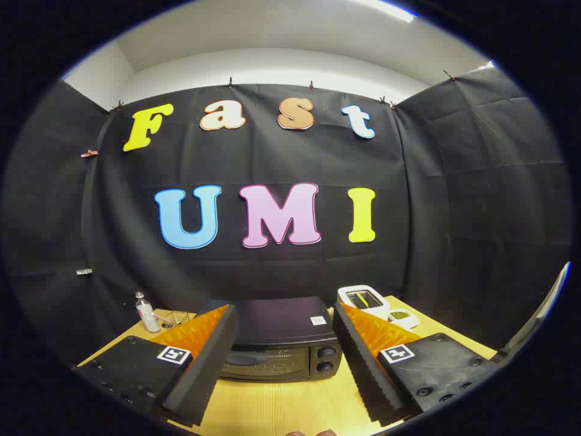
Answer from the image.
(1) How far away from the viewer does point (270,305) sit?
(A) 38.4 in (B) 17.8 in (C) 8.3 in (D) 82.7 in
Solution: (B)
(2) Relative to the camera, is point (235,216) nearer than the toaster oven at (278,342)?
(A) Yes (B) No
Solution: (B)
(3) Which has the larger distance to the camera, point (184,336) or the small bottle at (146,312)?
(A) the small bottle at (146,312) (B) point (184,336)
Solution: (A)
